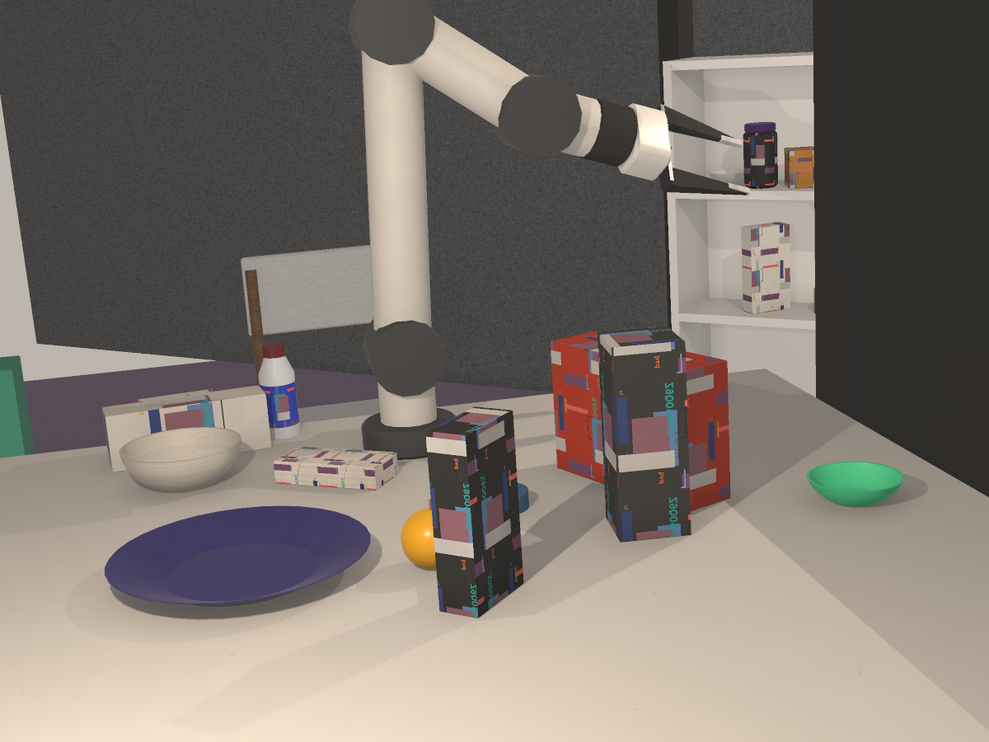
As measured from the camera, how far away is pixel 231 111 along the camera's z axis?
5.746 metres

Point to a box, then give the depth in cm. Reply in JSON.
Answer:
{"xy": [644, 433], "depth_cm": 136.8}

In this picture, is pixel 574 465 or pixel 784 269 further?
pixel 784 269

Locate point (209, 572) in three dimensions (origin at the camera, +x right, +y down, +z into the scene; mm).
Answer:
(-278, 197, 1373)

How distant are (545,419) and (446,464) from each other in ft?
2.067

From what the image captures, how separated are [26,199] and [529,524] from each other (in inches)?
220.39

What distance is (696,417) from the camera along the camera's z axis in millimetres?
1447

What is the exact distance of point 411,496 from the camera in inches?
61.72

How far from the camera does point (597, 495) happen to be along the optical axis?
60.37 inches

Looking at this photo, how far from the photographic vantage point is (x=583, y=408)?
156.9cm

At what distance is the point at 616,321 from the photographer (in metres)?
5.048

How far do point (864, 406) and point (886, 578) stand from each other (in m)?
0.664

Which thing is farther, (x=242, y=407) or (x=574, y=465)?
(x=242, y=407)

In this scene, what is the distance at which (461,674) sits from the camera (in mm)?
1134

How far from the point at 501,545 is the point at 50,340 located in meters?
5.806

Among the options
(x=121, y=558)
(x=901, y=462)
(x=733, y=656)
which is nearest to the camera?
(x=733, y=656)

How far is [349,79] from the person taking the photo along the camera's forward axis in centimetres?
540.1

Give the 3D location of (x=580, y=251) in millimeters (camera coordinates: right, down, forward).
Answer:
(310, -429, 5054)
